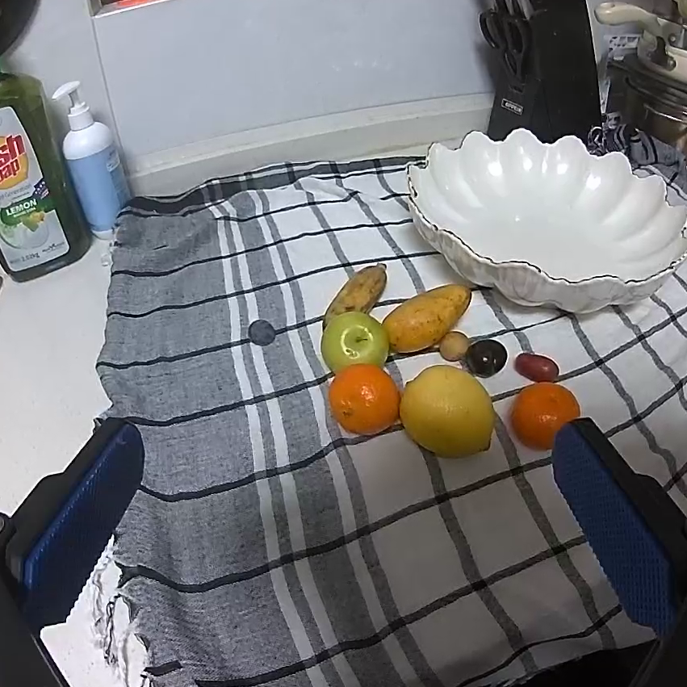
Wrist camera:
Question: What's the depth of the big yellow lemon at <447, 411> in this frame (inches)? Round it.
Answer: 11

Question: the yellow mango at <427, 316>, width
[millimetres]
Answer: 40

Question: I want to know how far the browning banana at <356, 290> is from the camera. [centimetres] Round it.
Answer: 41

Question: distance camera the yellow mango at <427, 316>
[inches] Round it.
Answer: 14

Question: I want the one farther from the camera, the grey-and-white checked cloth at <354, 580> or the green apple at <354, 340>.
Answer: green apple

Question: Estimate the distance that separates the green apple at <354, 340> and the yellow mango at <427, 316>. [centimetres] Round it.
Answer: 6

